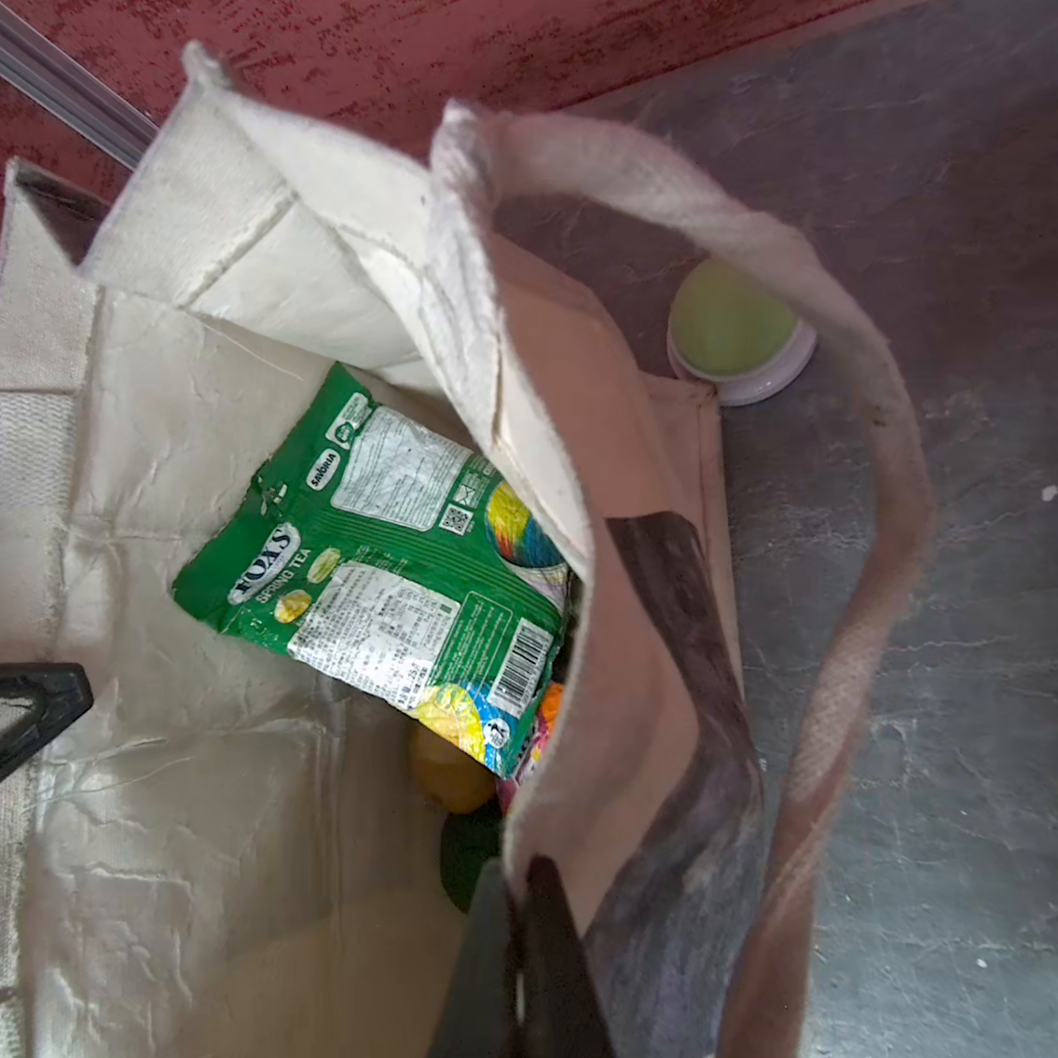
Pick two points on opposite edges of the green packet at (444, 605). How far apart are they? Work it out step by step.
True size ~ 14.9 cm
Opposite edges: (252, 480), (548, 674)
Apparent size = sqrt((548 - 252)**2 + (674 - 480)**2) = 354 px
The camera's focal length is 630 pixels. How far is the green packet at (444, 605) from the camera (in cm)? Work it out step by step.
Distance from the camera = focal length * true size / apparent size = 630 * 14.9 / 354 = 26.5 cm
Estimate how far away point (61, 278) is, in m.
0.20
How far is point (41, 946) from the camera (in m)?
0.20
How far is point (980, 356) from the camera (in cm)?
31.9
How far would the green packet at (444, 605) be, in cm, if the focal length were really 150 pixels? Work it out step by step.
Distance from the camera = focal length * true size / apparent size = 150 * 14.9 / 354 = 6.3 cm
